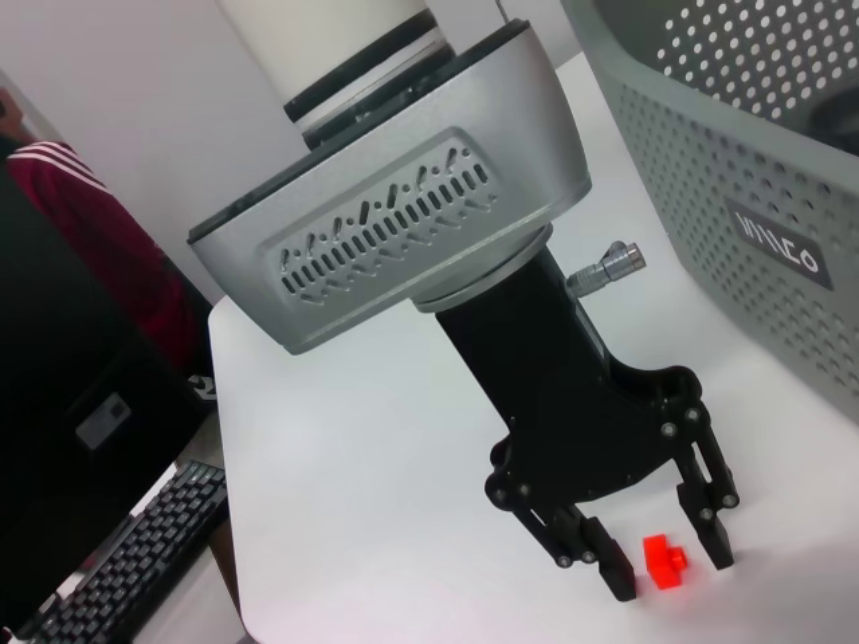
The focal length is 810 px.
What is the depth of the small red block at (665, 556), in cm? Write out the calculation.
Physical size ~ 2.0 cm
Opposite edges: (660, 534), (672, 587)
Apparent size = sqrt((672 - 660)**2 + (587 - 534)**2) = 54 px
Distance from the camera = focal length * physical size / apparent size = 810 * 2.0 / 54 = 30.0 cm
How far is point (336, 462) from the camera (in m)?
0.493
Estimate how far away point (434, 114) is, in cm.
19.6
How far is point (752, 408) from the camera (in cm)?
36.8
